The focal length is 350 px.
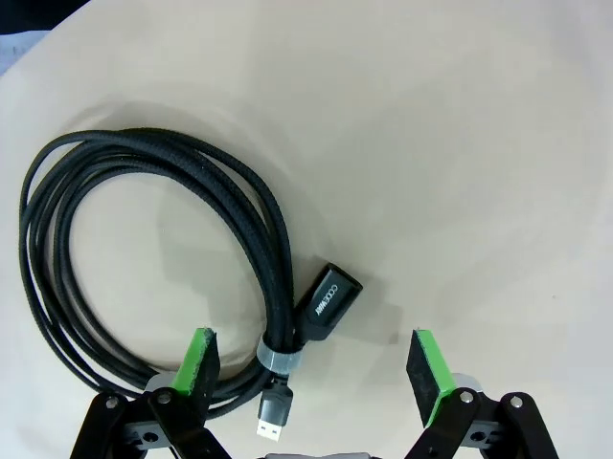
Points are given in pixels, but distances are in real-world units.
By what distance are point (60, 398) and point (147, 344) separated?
133 millimetres

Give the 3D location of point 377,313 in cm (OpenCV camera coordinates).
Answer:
(3.2, 3.4, 15.4)

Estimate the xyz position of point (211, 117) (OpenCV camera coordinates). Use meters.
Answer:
(-0.037, -0.047, 0.124)

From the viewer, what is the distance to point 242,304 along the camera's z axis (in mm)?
156

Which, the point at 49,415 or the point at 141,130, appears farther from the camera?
the point at 49,415

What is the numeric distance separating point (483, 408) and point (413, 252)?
7.1 centimetres

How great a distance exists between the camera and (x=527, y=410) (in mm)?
82

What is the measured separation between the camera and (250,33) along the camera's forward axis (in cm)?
11.2

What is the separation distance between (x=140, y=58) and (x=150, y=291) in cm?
10.7

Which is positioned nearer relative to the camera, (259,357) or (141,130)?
(141,130)

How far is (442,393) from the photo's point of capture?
3.90 inches

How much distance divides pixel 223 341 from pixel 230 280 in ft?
0.121

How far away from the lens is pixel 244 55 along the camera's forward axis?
11.5 centimetres

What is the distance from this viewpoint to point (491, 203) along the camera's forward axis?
131 mm

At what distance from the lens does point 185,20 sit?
11.0 cm

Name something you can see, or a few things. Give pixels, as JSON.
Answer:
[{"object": "coiled cable", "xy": [276, 277]}]

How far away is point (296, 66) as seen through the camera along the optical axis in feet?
0.380

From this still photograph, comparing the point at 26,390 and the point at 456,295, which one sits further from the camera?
the point at 26,390
